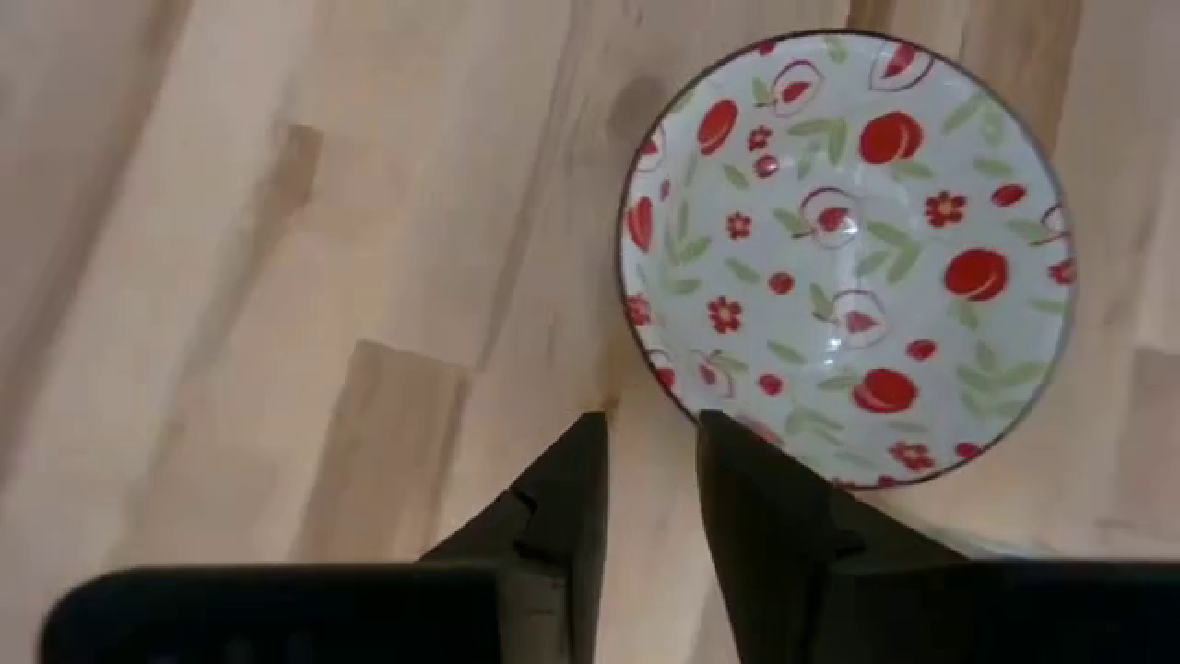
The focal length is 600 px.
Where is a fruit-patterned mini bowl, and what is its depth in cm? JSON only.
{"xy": [845, 246], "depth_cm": 20.4}
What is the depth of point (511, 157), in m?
0.207
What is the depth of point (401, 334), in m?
0.197
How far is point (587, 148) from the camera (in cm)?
20.9
